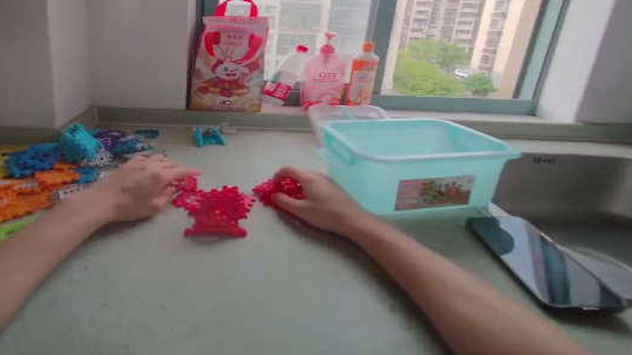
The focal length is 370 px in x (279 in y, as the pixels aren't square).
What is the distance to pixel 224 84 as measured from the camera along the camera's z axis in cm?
76.9

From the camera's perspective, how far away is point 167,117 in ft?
2.667

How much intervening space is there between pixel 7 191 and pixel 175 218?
0.793ft

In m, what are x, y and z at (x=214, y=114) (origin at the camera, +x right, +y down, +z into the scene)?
(-0.228, -0.175, 0.823)

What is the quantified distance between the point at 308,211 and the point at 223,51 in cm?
46.6

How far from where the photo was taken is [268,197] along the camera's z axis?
0.577 m

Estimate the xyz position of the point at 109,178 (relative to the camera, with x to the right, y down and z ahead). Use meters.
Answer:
(-0.268, 0.010, 0.475)

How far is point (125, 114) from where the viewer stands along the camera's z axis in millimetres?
797

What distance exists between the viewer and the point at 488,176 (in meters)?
0.605

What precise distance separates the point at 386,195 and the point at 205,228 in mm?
243

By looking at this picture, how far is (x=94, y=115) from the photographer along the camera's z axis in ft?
2.543

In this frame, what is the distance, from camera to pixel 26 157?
1.760 feet

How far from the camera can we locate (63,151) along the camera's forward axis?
1.901 feet

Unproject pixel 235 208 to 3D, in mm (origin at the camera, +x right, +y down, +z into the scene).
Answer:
(-101, 51, 502)

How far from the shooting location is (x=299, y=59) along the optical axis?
0.883 meters
